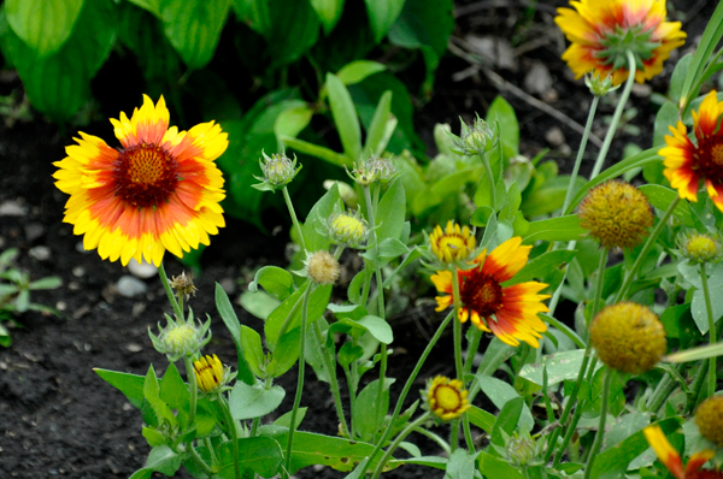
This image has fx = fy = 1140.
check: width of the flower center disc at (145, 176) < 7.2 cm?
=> yes
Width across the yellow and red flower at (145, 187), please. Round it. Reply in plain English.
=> I'd put it at 8 cm.
